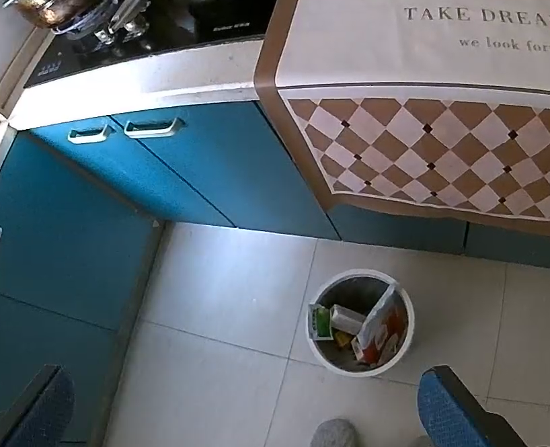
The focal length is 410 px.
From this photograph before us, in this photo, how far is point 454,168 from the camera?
22.82 inches

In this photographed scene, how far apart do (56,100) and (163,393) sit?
977mm

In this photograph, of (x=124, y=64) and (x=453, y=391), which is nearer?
(x=453, y=391)

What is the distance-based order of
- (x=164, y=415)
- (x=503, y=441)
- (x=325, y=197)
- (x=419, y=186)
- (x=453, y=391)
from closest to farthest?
1. (x=503, y=441)
2. (x=453, y=391)
3. (x=419, y=186)
4. (x=325, y=197)
5. (x=164, y=415)

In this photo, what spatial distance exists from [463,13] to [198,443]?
1293mm

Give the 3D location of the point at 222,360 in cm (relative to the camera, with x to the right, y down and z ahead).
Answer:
(-16.4, 43.2, 124.1)

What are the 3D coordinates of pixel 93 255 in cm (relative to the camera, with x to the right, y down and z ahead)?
(-55.3, 9.2, 116.7)

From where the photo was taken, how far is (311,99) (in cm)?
55.2

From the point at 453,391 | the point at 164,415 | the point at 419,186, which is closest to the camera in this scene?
the point at 453,391

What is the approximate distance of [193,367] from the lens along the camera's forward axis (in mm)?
1261

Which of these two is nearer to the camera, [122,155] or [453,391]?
[453,391]

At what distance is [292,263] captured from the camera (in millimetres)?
1286

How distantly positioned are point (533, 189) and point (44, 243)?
1120mm

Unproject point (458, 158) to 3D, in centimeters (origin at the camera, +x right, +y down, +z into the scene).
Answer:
(26.9, -9.8, 55.6)

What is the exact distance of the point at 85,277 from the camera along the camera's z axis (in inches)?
45.02

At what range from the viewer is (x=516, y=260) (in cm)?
95.3

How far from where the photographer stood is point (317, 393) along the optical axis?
43.29 inches

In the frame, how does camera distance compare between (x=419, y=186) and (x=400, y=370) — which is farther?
(x=400, y=370)

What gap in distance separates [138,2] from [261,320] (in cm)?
98.8

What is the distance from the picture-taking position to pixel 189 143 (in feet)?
2.630

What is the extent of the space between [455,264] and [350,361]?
0.424 m

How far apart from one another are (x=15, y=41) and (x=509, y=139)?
3.906 ft

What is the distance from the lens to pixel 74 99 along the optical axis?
0.747 metres
